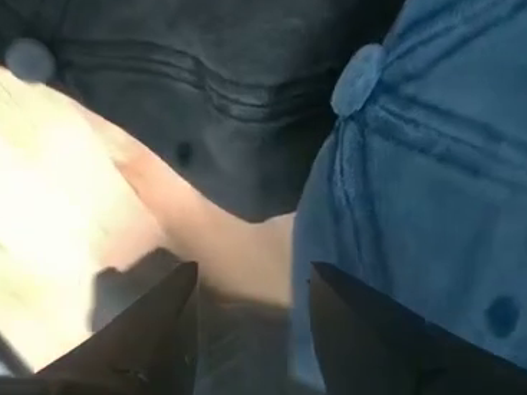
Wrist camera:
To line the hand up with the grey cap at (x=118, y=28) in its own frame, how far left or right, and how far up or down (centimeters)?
left: 4.5 cm, up: 5.6 cm
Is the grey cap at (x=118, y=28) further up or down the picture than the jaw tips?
up
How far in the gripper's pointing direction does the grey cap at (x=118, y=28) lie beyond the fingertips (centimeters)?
7.9 cm
